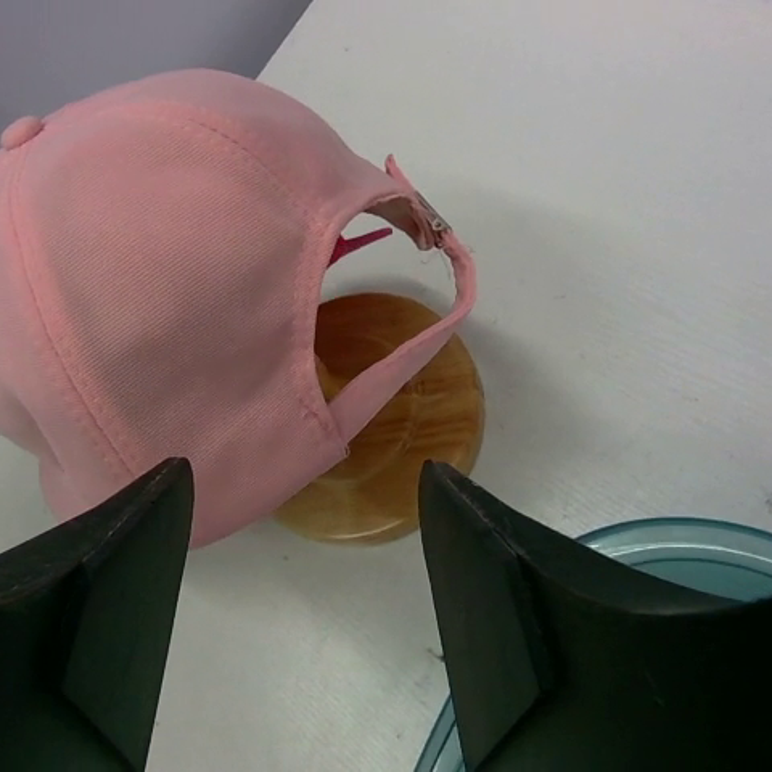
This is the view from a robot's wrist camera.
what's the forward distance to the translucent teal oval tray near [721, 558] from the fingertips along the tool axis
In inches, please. 0.4 in
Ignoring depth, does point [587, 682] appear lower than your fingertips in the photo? Yes
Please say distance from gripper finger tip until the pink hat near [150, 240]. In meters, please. 0.086 m
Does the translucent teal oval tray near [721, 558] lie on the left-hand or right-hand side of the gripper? Right
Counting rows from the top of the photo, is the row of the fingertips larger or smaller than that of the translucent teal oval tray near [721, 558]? Smaller
